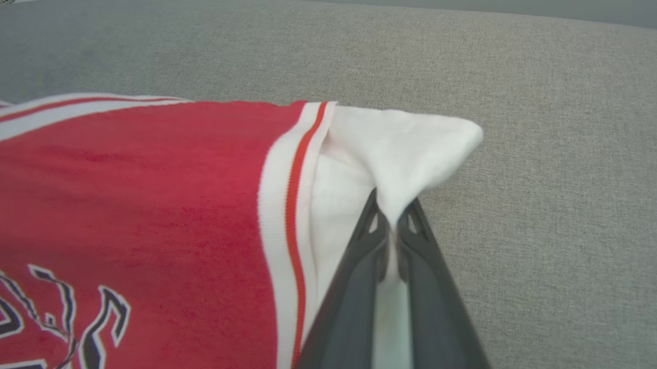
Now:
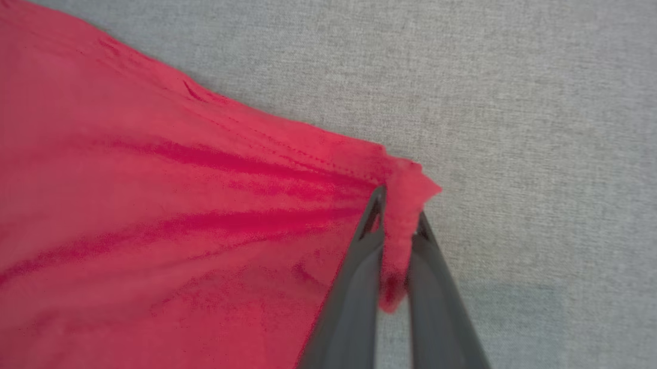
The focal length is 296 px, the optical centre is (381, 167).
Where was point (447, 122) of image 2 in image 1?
[416, 90]
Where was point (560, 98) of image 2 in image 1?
[485, 80]
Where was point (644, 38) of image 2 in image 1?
[537, 53]
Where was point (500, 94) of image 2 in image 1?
[448, 78]
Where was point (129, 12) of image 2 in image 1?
[240, 39]
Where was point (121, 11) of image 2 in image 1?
[235, 39]
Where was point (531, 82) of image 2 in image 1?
[467, 73]
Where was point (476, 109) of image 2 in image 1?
[434, 85]
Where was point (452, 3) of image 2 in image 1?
[421, 38]
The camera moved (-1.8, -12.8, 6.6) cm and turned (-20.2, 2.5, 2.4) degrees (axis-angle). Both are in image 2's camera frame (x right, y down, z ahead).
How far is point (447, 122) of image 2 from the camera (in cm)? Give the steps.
Same point in image 1: (416, 90)
Lens distortion: small
Corrected for the turn = (416, 90) rotated by (20.2, -2.5, -2.4) degrees = (402, -39)
Shift in y = -39 − 122 = -161 px
Pixels from centre = -39 − 167 = -206 px
Depth = (focal length × move down − pixels from centre × move ahead) ÷ shift = (296 × (-12.8) − (-206) × 6.6) ÷ (-161) = (-3788.8 − (-1359.6)) ÷ (-161) = -2429.2 ÷ (-161) = 15.1 cm
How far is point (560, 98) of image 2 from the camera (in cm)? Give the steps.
Same point in image 1: (485, 80)
Lens distortion: small
Corrected for the turn = (485, 80) rotated by (20.2, -2.5, -2.4) degrees = (482, -55)
Shift in y = -55 − 98 = -153 px
Pixels from centre = -55 − 167 = -222 px
Depth = (focal length × move down − pixels from centre × move ahead) ÷ shift = (296 × (-12.8) − (-222) × 6.6) ÷ (-153) = (-3788.8 − (-1465.2)) ÷ (-153) = -2323.6 ÷ (-153) = 15.2 cm
